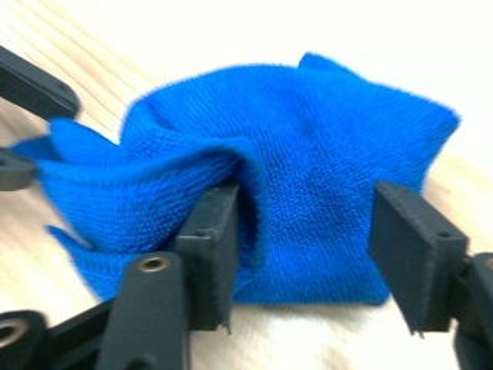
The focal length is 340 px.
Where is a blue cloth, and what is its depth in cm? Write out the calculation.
Pixel: (290, 162)
Opposite edges: (40, 179), (424, 179)
Size in pixels = 424 - 40 = 384 px
True size: about 14.8 cm
Depth = focal length * true size / size in pixels = 340 * 14.8 / 384 = 13.1 cm
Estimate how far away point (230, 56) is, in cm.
22.1
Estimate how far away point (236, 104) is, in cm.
13.9
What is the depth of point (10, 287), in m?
0.139
